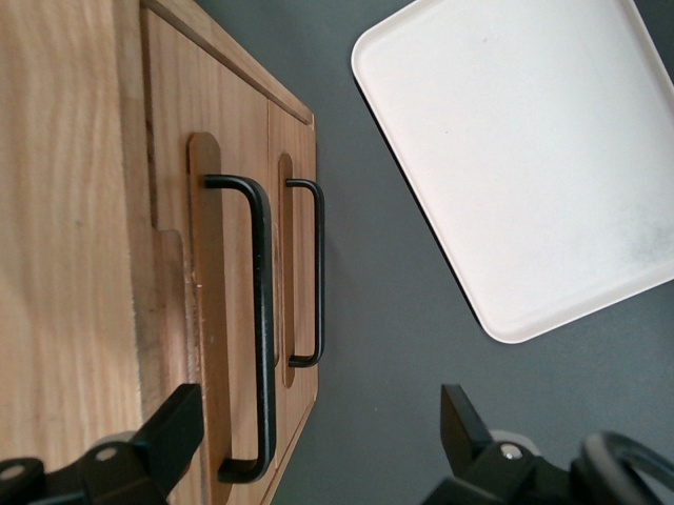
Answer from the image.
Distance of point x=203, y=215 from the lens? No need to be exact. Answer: Its depth is about 8 inches.
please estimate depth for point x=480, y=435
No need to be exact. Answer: Roughly 4 inches.
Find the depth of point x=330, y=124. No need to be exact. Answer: About 18 inches.
